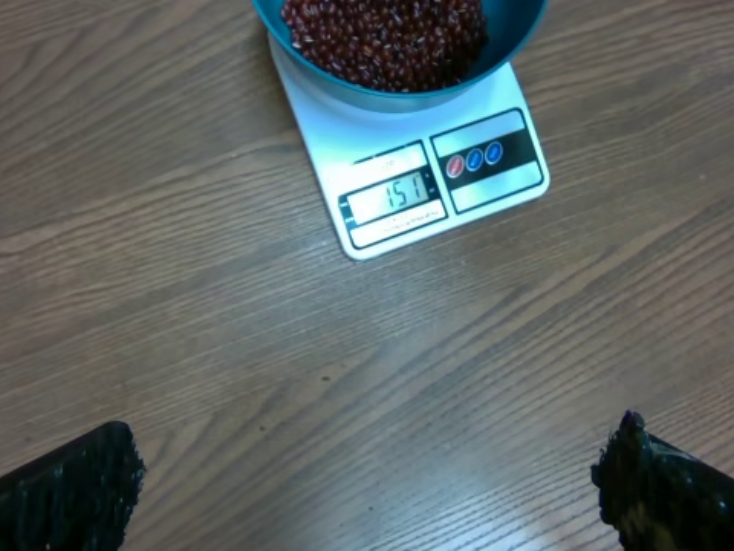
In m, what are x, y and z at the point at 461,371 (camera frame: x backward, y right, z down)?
(-0.342, 0.065, 0.066)

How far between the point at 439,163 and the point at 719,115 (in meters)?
0.23

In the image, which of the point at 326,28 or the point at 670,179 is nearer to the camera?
the point at 326,28

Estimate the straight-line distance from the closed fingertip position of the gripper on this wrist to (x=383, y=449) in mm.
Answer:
254

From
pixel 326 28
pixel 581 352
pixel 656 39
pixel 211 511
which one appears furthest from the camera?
pixel 656 39

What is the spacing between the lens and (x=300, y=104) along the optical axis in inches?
13.05

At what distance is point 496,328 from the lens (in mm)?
346

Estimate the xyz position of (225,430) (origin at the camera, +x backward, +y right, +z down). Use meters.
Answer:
(-0.331, -0.094, 0.103)

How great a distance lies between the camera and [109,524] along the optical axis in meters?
0.09

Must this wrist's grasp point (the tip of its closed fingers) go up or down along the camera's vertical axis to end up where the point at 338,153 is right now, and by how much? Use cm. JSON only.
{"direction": "up", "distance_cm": 11.5}

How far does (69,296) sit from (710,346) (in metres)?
0.45

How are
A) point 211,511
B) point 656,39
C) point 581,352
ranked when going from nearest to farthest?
point 211,511 → point 581,352 → point 656,39

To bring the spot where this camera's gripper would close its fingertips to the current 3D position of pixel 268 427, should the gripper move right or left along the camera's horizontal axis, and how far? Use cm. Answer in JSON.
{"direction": "left", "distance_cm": 6.7}

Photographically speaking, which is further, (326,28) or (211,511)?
(211,511)

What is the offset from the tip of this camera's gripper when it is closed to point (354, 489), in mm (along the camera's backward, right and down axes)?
(-236, -10, 109)

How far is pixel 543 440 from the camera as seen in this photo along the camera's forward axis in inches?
13.41

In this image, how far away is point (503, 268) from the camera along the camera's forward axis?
350mm

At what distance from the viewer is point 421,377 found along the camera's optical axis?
34.0cm

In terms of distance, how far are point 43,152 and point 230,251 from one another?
0.14 metres

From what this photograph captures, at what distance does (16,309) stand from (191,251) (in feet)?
0.39

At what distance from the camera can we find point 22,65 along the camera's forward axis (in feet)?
1.14

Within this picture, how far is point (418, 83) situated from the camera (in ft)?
0.99

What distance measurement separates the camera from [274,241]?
1.129ft

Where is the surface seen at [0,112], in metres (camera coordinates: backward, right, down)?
(-0.343, -0.250, -0.111)

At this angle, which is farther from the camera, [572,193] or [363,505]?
[572,193]

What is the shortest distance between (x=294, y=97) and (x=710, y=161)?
1.020ft

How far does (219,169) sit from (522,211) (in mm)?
216
